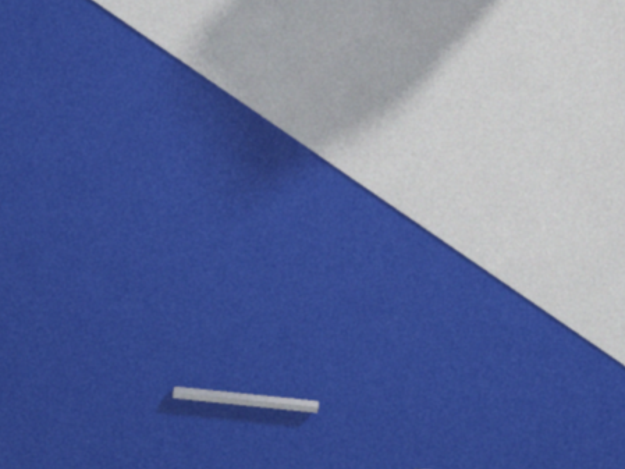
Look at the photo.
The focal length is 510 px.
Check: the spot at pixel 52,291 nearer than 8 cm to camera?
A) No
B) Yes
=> A
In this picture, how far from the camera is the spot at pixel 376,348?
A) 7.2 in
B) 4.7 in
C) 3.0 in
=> A
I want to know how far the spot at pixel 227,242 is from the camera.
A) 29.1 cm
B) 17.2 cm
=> B
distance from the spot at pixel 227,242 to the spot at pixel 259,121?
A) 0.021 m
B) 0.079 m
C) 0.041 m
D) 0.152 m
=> C
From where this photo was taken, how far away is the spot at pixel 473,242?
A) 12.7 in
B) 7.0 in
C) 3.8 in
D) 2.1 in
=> B
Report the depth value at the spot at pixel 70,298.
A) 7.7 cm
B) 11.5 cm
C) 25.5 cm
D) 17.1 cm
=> D
